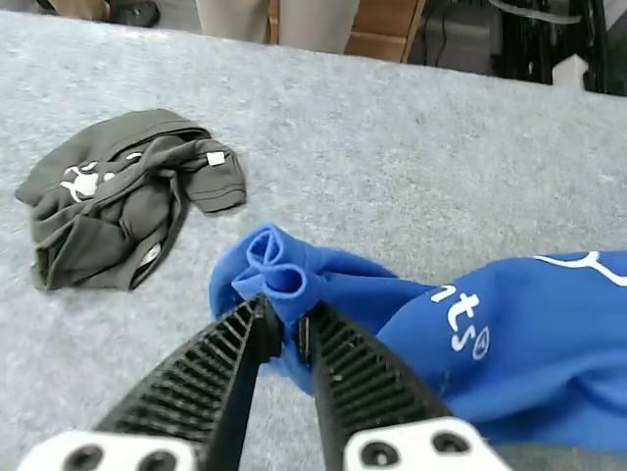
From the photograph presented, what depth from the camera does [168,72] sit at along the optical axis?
0.481 m

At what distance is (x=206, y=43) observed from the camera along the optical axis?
1.623 ft

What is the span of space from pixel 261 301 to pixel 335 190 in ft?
0.986

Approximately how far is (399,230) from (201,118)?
228 millimetres

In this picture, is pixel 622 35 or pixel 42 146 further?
pixel 622 35

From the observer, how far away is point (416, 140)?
1.434 feet

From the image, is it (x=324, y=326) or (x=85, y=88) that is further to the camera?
(x=85, y=88)

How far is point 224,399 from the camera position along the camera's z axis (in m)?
0.090

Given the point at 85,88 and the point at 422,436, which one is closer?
the point at 422,436

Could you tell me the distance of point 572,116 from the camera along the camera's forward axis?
442 mm

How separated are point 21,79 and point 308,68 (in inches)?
12.15

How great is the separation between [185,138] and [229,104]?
80 mm

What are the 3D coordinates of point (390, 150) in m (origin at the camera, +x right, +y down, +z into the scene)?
(0.086, -0.078, 0.434)

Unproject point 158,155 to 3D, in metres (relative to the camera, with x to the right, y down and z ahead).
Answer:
(-0.119, -0.062, 0.369)

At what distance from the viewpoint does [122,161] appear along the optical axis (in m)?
0.374

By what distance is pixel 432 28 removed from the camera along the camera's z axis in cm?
131.2

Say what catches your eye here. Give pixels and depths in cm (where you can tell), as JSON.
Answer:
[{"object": "blue shirt", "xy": [470, 335]}, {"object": "crumpled dark olive shirt", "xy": [119, 206], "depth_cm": 35.8}]

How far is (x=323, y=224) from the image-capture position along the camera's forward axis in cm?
40.5
